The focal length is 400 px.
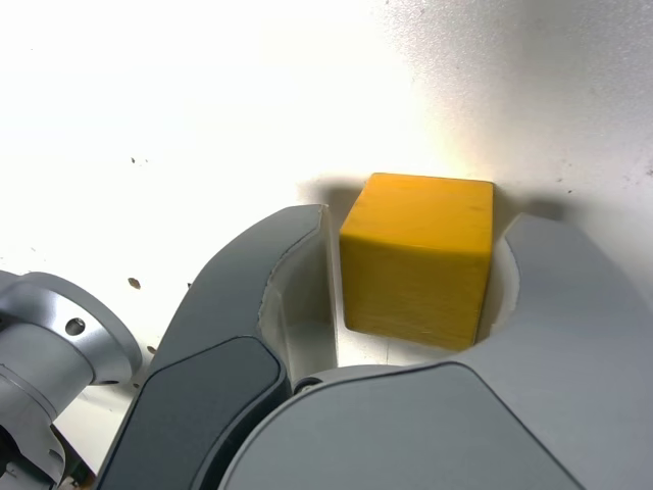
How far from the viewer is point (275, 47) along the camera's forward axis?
0.128 m

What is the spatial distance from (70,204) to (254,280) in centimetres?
17.7

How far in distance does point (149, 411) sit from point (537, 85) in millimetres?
122

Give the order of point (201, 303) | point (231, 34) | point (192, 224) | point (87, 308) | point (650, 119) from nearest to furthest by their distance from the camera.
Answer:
point (201, 303)
point (650, 119)
point (231, 34)
point (192, 224)
point (87, 308)

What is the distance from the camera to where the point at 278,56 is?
0.425ft

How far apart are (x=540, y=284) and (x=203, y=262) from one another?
0.164 metres

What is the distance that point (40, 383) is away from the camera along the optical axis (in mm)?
242

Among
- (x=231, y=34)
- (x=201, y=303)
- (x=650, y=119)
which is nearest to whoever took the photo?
(x=201, y=303)

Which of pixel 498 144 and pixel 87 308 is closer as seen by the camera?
pixel 498 144

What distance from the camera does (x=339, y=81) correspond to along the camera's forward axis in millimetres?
128

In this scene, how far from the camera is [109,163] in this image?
0.606 feet

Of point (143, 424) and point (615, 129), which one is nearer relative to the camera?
point (143, 424)

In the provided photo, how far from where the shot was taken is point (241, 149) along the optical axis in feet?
0.509

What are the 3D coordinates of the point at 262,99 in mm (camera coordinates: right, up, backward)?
(-21, 52, -140)

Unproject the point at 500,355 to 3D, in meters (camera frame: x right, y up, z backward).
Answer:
(0.028, -0.017, -0.062)

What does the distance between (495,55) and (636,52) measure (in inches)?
1.28

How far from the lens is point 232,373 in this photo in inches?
2.71

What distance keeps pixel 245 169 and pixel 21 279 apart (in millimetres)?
209

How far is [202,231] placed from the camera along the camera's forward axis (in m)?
0.189

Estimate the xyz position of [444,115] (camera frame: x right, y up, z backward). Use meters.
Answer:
(0.037, 0.040, -0.123)

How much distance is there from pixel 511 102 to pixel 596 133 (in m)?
0.025

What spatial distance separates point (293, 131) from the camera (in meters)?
0.143
